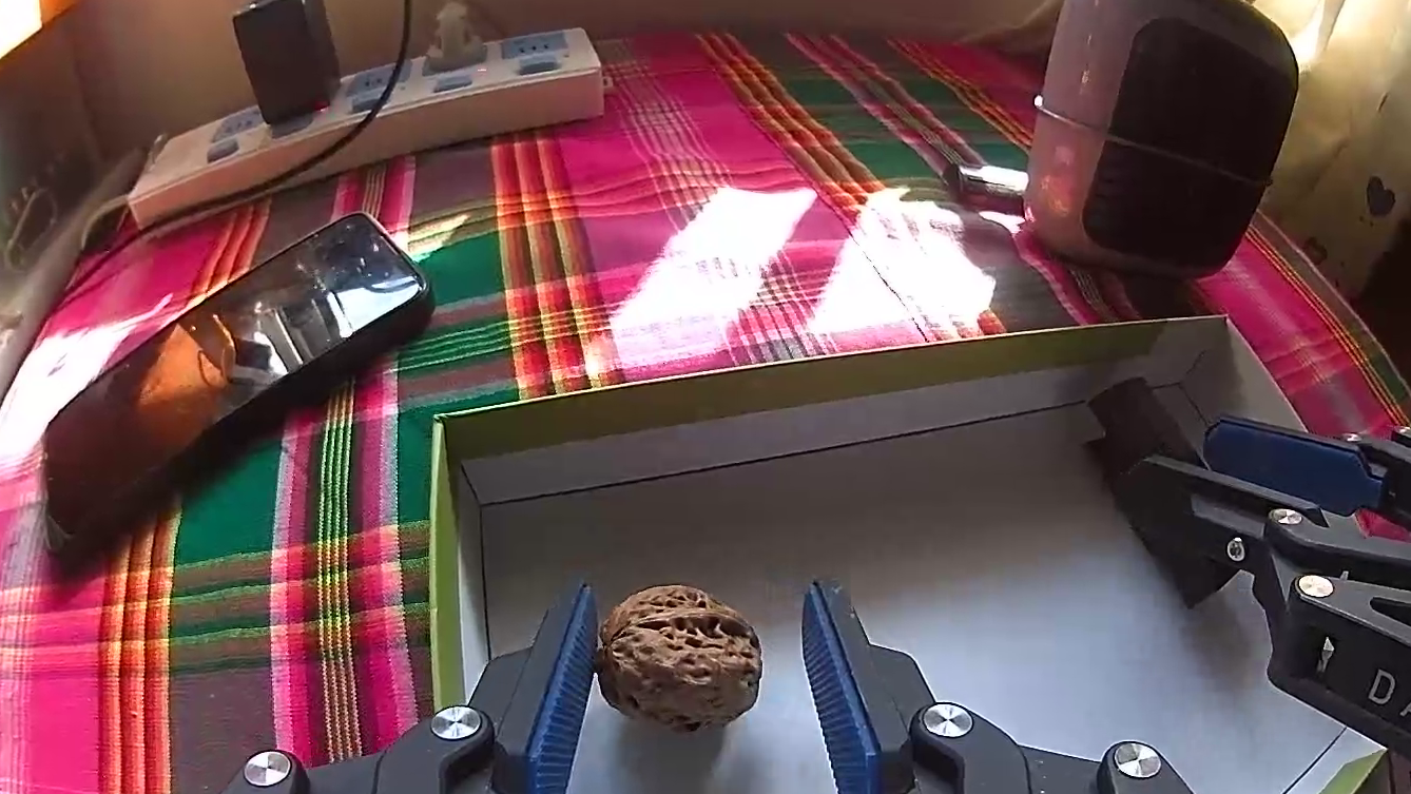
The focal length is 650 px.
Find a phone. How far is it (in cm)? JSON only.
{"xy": [266, 346], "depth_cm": 17.2}
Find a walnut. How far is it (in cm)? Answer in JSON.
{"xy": [676, 655], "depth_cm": 10.5}
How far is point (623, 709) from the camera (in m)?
0.11
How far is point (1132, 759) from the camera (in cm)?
6.3
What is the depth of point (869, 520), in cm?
15.4
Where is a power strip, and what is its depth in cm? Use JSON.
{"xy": [529, 79], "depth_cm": 25.6}
